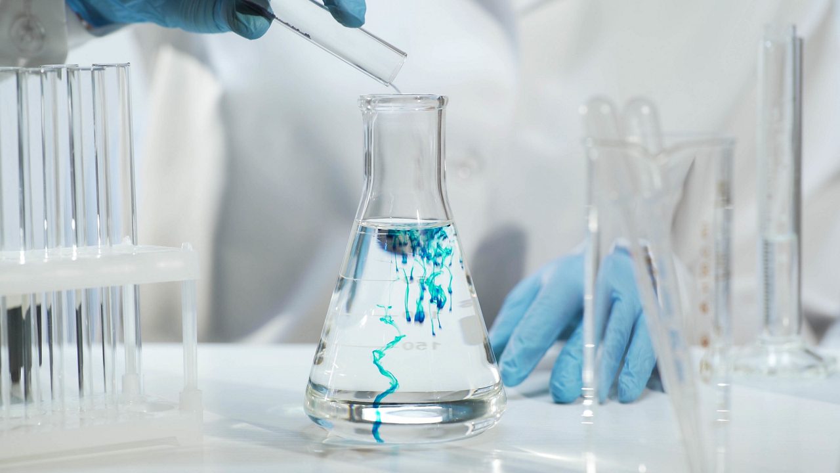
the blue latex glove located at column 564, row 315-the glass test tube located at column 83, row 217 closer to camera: The glass test tube.
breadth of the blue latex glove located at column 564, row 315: 80 millimetres.
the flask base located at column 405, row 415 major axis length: 82 millimetres.
